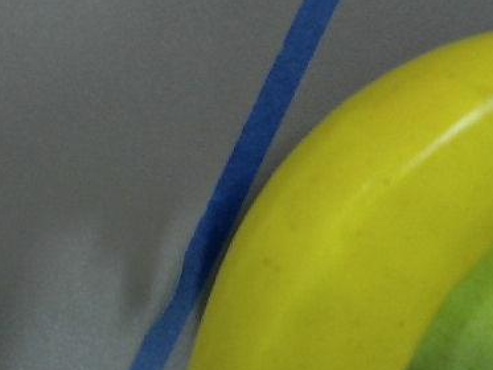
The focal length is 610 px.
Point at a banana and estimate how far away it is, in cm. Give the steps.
Pixel: (477, 136)
Opposite edges: (283, 164), (445, 296)
Span in pixels = √((445 - 283)² + (296 - 164)²) = 209 px
Real span ≈ 4.1 cm
Distance from the camera = focal length × real span / span in pixels = 610 × 4.1 / 209 = 12.0 cm
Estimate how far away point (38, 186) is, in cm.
18.8
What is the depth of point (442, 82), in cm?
11.8
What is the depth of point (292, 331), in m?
0.115
